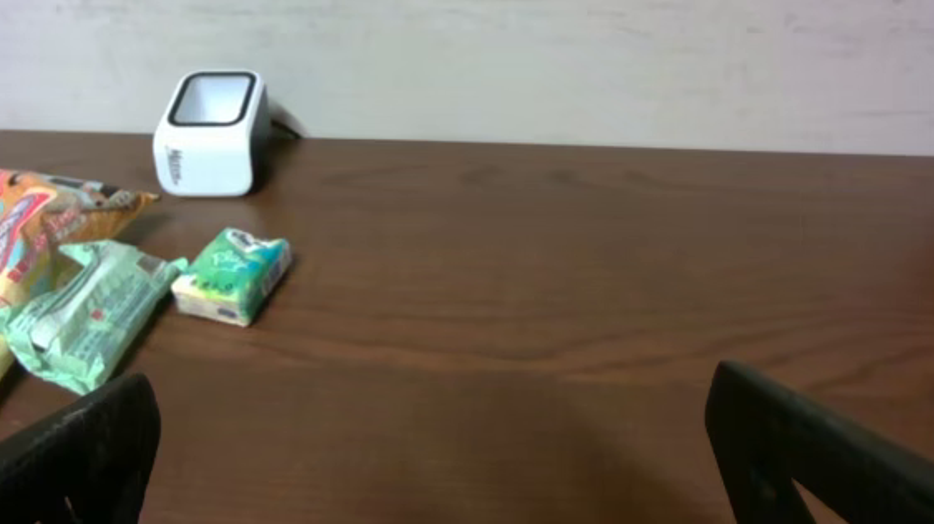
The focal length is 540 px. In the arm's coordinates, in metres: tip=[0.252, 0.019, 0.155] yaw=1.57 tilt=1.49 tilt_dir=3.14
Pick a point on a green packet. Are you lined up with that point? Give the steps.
Green packet: pixel (68, 332)
Going straight down, the gripper lands: below the picture
Error right in the picture ≈ -0.201 m
Error up in the picture ≈ 0.165 m
Picture right, in the arm's axes = (cos(yaw), sin(yaw)) = (cos(1.57), sin(1.57)) = (0.001, 1.000)
Picture up, in the arm's axes = (-sin(yaw), cos(yaw)) = (-1.000, 0.001)
Move = error right * picture right + error up * picture up = -0.201 * (0.001, 1.000) + 0.165 * (-1.000, 0.001) = (-0.165, -0.201) m
Goal = tip + move = (0.252, 0.019) + (-0.165, -0.201) = (0.087, -0.182) m
Distance to move = sqrt((-0.165)^2 + (-0.201)^2) = 0.260 m
Lined up (within 0.02 m)? 0.260 >= 0.02, so no
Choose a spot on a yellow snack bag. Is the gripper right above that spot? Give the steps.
Yellow snack bag: pixel (47, 211)
Going straight down, the gripper lands: below the picture
Error right in the picture ≈ -0.258 m
Error up in the picture ≈ 0.254 m
Picture right, in the arm's axes = (cos(yaw), sin(yaw)) = (cos(1.57), sin(1.57)) = (0.001, 1.000)
Picture up, in the arm's axes = (-sin(yaw), cos(yaw)) = (-1.000, 0.001)
Move = error right * picture right + error up * picture up = -0.258 * (0.001, 1.000) + 0.254 * (-1.000, 0.001) = (-0.254, -0.258) m
Goal = tip + move = (0.252, 0.019) + (-0.254, -0.258) = (-0.002, -0.239) m
Distance to move = sqrt((-0.254)^2 + (-0.258)^2) = 0.362 m
Lined up (within 0.02 m)? 0.362 >= 0.02, so no
